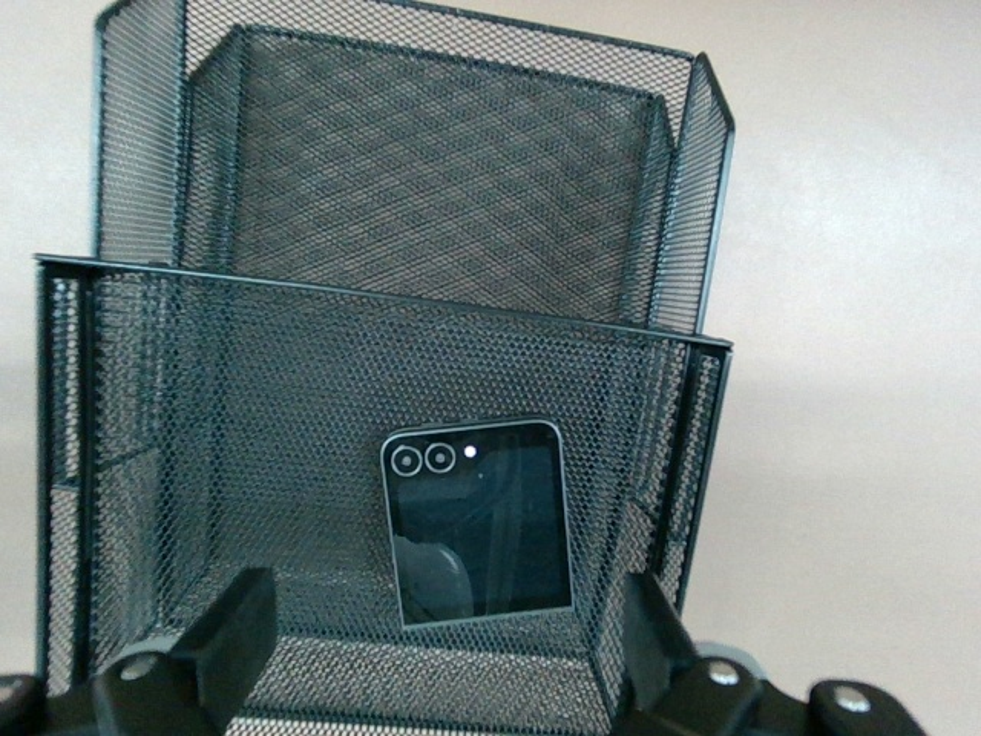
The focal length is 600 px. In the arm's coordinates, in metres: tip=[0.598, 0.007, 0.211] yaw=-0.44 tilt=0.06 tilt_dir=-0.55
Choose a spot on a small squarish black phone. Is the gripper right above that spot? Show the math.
Small squarish black phone: at (479, 523)
Spot straight below the gripper: (454, 500)
Offset right in the picture ≈ 0.009 m
Offset up in the picture ≈ -0.010 m
Picture right, in the arm's axes = (cos(yaw), sin(yaw)) = (cos(-0.44), sin(-0.44)) = (0.905, -0.426)
Picture up, in the arm's axes = (-sin(yaw), cos(yaw)) = (0.426, 0.905)
Move = offset right × picture right + offset up × picture up = 0.009 × (0.905, -0.426) + (-0.010) × (0.426, 0.905) = (0.004, -0.013) m
Goal = tip + move = (0.598, 0.007) + (0.004, -0.013) = (0.602, -0.006) m
Distance to move = √(0.004² + (-0.013)²) = 0.014 m
Lined up (within 0.02 m)? 0.014 < 0.02, so yes
